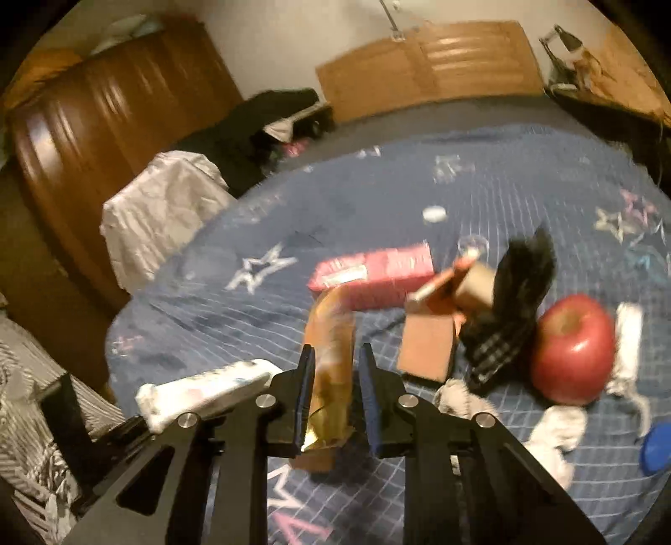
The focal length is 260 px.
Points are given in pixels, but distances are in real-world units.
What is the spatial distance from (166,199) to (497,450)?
4.733 feet

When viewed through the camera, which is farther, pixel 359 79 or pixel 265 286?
pixel 359 79

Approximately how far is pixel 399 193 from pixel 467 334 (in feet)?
1.230

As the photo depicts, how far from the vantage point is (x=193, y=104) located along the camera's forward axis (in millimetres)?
1459

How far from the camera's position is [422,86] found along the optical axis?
3.926 feet

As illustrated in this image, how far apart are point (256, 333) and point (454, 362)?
228 millimetres

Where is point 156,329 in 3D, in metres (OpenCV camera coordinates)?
(-0.375, 0.090, 0.441)

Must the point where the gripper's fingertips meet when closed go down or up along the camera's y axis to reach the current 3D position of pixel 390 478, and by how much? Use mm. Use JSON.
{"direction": "down", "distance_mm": 95}

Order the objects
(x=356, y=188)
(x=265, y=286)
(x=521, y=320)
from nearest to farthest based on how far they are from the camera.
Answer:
1. (x=521, y=320)
2. (x=265, y=286)
3. (x=356, y=188)

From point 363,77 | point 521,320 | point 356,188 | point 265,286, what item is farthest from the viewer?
point 363,77

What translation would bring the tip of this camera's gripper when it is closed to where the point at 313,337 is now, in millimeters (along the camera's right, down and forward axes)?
(-16, -4, 34)

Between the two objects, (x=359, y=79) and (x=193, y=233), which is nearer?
(x=193, y=233)

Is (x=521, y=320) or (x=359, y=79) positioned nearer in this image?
(x=521, y=320)

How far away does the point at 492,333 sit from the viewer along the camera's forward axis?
0.461ft

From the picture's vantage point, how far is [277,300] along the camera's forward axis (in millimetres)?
338

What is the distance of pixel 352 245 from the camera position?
15.05 inches

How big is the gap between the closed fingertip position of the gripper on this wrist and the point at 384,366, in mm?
94

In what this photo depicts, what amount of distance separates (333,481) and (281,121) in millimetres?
1726

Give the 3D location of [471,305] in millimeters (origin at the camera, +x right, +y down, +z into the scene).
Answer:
(99, 14, 170)

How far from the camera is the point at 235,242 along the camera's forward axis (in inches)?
24.14

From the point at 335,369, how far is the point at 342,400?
1.9 centimetres

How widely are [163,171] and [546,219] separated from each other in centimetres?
149.8

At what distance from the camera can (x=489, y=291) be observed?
160 millimetres

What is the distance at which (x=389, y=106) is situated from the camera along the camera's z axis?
1397mm

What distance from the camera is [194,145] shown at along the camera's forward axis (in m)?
1.408

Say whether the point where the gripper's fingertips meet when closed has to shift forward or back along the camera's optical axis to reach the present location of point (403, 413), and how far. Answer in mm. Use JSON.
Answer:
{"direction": "back", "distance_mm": 57}

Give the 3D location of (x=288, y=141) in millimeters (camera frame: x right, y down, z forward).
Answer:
(-292, -902, 1411)
